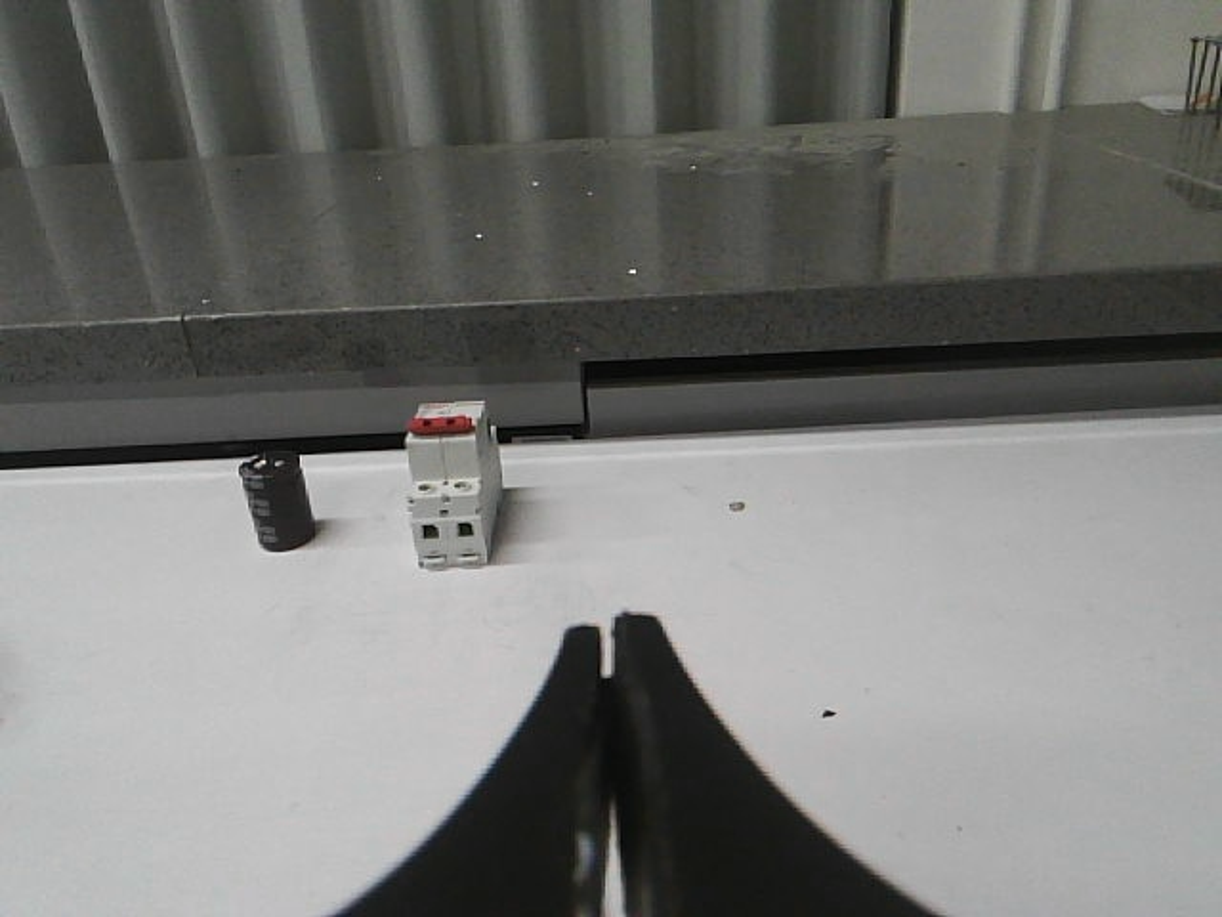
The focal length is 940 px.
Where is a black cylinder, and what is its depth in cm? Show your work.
Position in the image: (273, 482)
Opposite edges: (265, 452), (289, 549)
Apparent size = sqrt((289 - 265)^2 + (549 - 452)^2) = 100 px
Actual size ≈ 5.2 cm
Distance = focal length * actual size / apparent size = 940 * 5.2 / 100 = 48.9 cm
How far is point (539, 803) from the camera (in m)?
0.075
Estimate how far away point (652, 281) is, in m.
0.554
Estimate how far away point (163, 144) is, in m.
1.109
